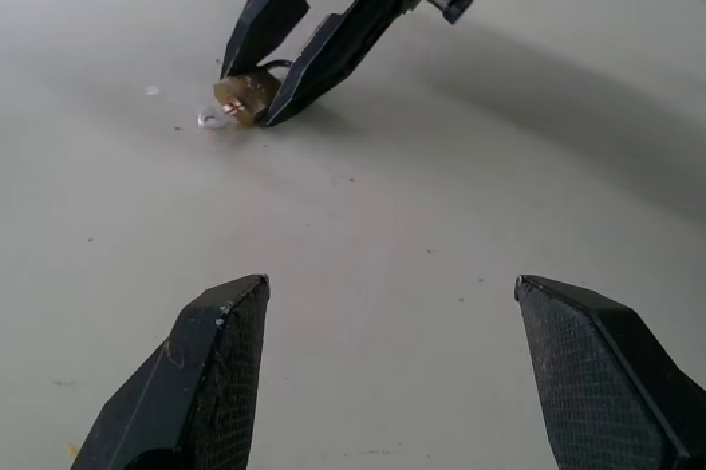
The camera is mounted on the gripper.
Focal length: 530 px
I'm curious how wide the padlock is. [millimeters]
~23mm
